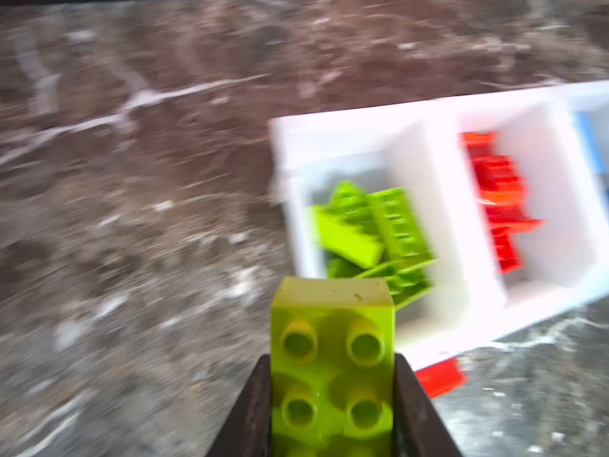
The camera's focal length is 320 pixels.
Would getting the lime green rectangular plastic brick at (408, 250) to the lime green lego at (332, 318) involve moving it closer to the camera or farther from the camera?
closer
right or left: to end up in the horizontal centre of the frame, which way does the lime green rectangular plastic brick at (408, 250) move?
left
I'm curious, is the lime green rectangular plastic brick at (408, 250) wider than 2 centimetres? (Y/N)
Y.
